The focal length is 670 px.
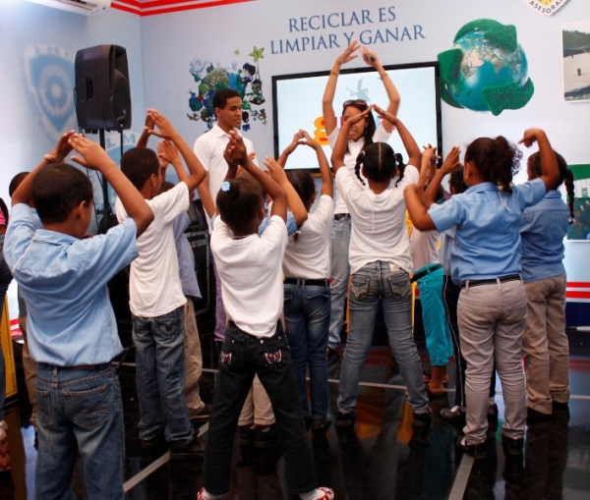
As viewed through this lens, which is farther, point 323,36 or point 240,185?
point 323,36

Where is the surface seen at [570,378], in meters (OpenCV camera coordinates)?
(1.71, 0.80, 4.13)

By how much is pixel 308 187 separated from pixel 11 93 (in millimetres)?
3220

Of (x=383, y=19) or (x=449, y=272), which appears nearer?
(x=449, y=272)

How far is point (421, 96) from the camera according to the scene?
568cm

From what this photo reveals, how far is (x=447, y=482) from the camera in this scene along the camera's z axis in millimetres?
2768

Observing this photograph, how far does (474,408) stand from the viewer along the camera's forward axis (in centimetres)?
295

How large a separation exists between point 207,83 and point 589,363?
13.8 feet

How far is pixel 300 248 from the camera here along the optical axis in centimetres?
306

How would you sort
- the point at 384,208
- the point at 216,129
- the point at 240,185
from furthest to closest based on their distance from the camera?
1. the point at 216,129
2. the point at 384,208
3. the point at 240,185

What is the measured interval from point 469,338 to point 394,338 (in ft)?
1.56

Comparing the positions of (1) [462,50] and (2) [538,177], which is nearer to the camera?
(2) [538,177]

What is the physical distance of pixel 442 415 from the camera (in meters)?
3.47

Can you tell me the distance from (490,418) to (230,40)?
4374mm

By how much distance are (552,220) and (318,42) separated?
3370 millimetres

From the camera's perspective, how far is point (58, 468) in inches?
80.4

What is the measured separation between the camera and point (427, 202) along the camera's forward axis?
294 centimetres

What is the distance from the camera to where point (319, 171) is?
19.5 ft

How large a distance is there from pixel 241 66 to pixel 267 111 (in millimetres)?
511

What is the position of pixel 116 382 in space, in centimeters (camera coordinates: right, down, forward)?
(-55, 41, 205)

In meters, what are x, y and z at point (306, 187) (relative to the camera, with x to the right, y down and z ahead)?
(0.05, -0.29, 3.09)

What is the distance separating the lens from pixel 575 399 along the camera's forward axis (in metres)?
3.72

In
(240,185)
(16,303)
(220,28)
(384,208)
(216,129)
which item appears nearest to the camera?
(240,185)
